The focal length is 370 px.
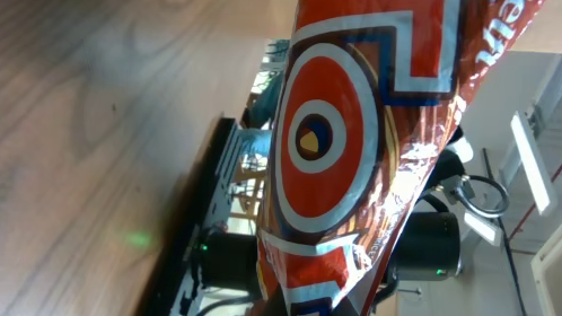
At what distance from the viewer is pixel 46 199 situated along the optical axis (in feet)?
0.786

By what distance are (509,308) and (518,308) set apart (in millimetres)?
95

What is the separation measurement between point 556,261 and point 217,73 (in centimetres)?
282.4

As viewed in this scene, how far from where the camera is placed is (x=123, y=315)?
0.328 metres

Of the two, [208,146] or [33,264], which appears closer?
[33,264]

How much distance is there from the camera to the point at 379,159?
7.3 centimetres

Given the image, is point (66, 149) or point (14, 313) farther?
point (66, 149)

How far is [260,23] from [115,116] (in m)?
0.471

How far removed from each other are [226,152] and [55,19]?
0.281 m

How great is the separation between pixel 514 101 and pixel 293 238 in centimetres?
468.4

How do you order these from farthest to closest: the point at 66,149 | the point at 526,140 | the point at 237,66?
the point at 526,140
the point at 237,66
the point at 66,149

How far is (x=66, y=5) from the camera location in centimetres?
24.5

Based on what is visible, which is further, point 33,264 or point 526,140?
point 526,140

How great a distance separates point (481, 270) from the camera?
4219mm

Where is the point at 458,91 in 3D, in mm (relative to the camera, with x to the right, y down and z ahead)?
(36, -13, 73)

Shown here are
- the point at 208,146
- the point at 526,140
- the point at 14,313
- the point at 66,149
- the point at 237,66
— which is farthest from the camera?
the point at 526,140

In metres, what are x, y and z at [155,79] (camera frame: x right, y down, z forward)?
(-0.118, -0.074, 0.356)

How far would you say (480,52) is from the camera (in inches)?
2.86

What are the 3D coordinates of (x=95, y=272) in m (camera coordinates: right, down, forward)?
(-0.143, 0.089, 0.288)

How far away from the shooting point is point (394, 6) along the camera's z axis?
74mm

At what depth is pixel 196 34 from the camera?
438 mm

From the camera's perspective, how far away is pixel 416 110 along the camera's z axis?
0.237 feet

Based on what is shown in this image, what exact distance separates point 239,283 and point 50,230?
0.645 feet
